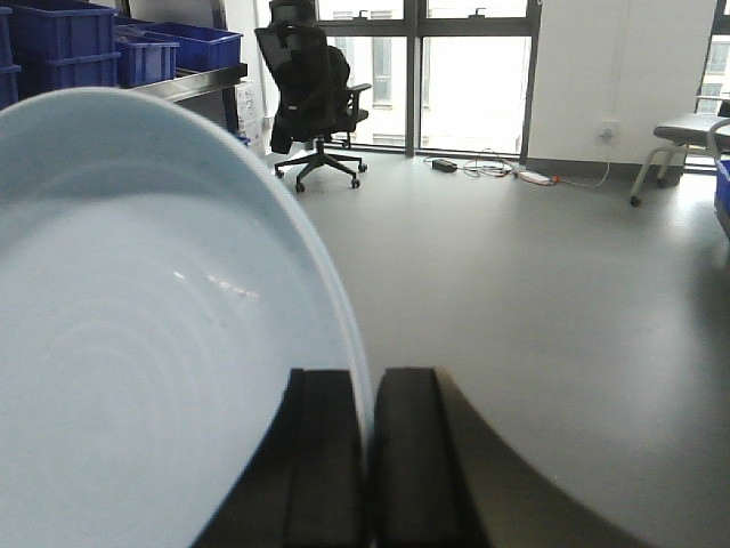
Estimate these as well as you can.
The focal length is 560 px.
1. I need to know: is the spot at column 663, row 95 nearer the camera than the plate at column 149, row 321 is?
Nope.
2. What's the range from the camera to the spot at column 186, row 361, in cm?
About 15.3cm.
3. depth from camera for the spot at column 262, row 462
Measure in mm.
About 84mm.
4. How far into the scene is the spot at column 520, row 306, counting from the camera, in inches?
About 87.4in.
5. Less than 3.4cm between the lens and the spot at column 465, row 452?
Nope.
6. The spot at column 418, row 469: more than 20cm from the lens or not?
Nope.
